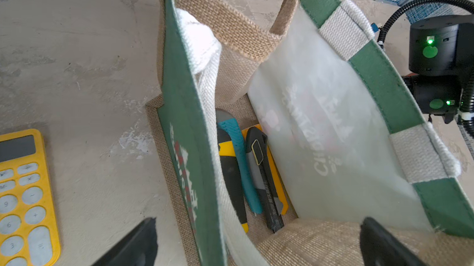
The left-right offset of the yellow calculator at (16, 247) with respect to the end effector is 0.239 metres to the left.
Counting only the direction the gripper points, the yellow calculator is ahead of the jaw tips by 0.062 metres.
To be aimed dead at the yellow calculator, I should move in my camera view down.
